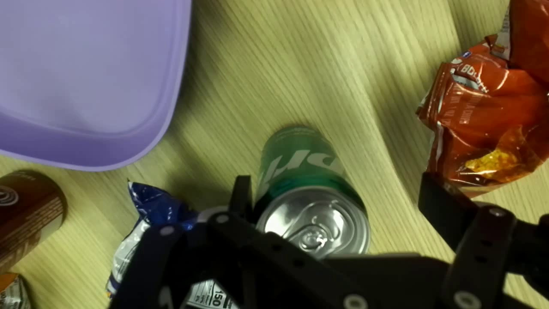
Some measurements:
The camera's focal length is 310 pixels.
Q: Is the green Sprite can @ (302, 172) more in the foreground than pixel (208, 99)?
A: Yes
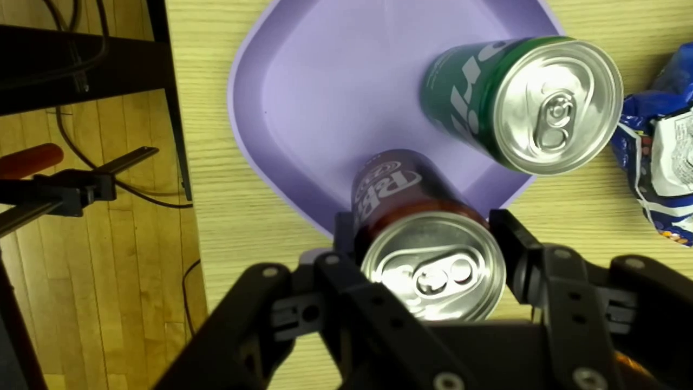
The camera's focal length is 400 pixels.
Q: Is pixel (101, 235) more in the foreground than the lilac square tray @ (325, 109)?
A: No
